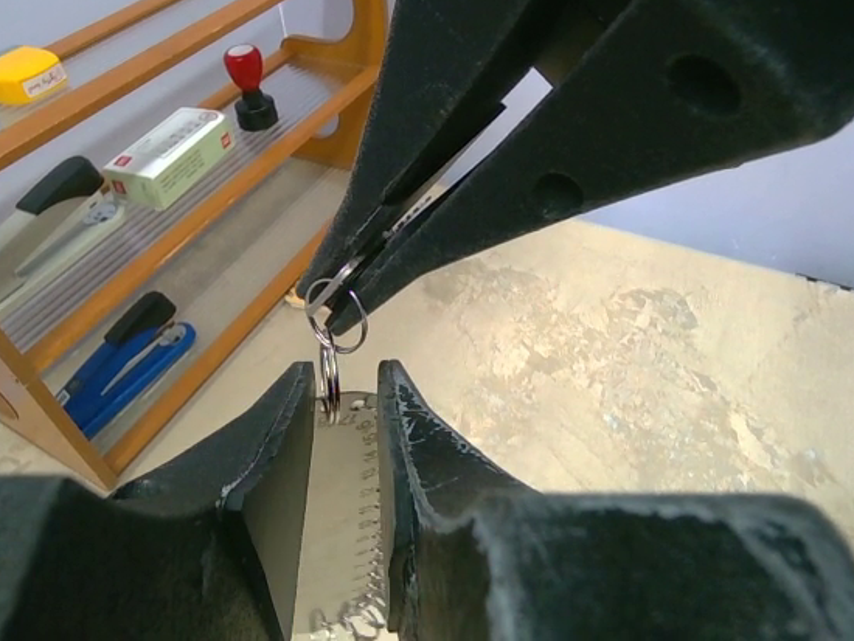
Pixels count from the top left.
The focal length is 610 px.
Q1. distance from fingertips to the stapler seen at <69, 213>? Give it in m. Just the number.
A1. 0.406

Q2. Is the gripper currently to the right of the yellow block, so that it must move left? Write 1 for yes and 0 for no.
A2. 1

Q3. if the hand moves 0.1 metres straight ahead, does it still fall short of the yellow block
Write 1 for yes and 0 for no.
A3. 1

